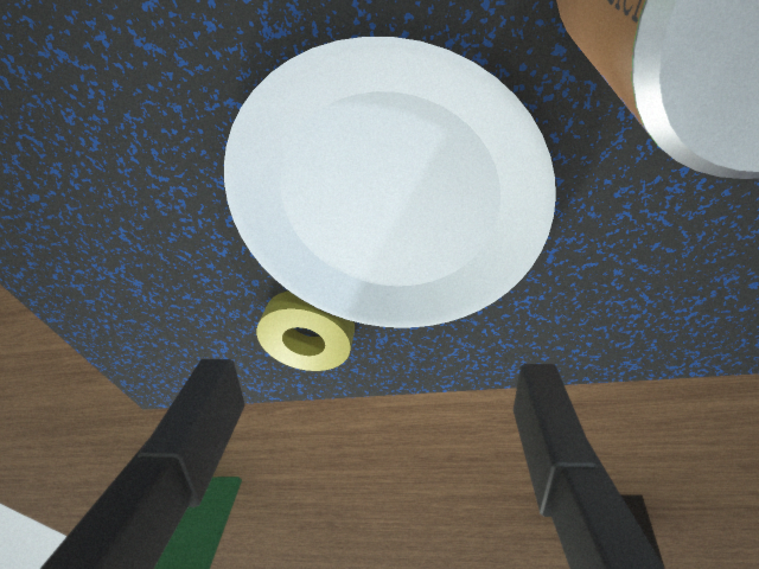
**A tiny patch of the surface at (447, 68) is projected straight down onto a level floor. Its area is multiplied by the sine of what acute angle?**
approximately 60 deg

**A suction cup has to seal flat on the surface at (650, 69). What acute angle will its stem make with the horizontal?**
approximately 45 deg

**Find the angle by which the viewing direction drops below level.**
approximately 47 deg

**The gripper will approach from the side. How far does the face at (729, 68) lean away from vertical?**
approximately 90 deg

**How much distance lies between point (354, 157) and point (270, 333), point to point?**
approximately 149 millimetres

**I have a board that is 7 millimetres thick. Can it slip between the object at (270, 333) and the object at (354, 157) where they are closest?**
no

